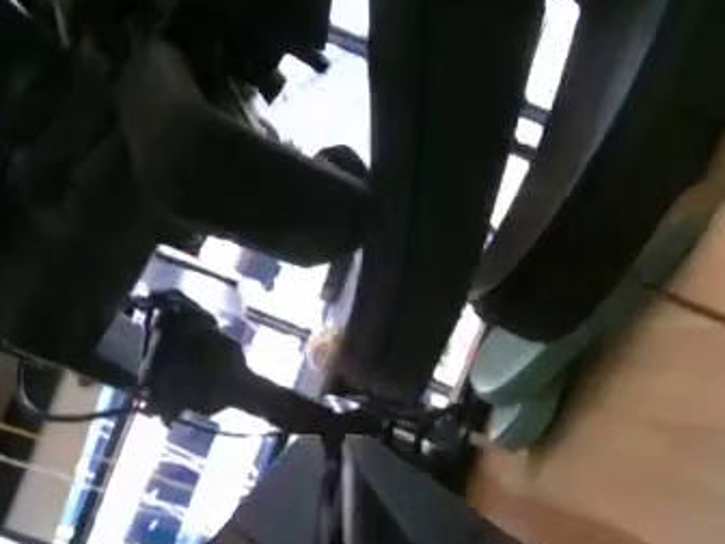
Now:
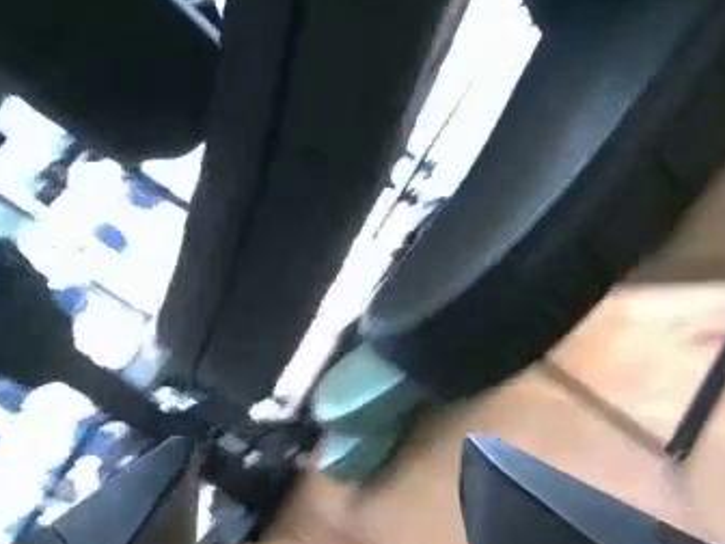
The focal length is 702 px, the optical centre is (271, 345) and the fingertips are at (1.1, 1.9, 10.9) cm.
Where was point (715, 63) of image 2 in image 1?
[709, 12]
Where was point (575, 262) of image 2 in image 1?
[632, 196]
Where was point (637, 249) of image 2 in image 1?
[690, 176]
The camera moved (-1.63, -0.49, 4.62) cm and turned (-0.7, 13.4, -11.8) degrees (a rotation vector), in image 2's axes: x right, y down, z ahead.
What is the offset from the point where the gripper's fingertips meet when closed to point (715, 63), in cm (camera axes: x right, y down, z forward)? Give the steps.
Same point in image 1: (709, 12)
Lens distortion: small
Corrected for the turn = (709, 12) rotated by (0.7, -13.4, 11.8) degrees = (560, 111)
Parallax in x = 560 - 715 = -155 px
Pixels from centre = 560 - 271 = 289 px
Depth = (focal length * move right - pixels from centre * move ahead) / parallax = (702 * (-1.63) - 289 * 4.62) / (-155) = (-1144.26 - 1335.18) / (-155) = -2479.44 / (-155) = 16.0 cm
Right of the camera: about 10.3 cm
Down from the camera: about -6.5 cm
From the fingertips = (right, down, depth) - fingertips = (10.3, -6.5, 16.0) - (1.1, 1.9, 10.9) = (9.2, -8.4, 5.1) cm
If I closed now, would that point be between the fingertips? no
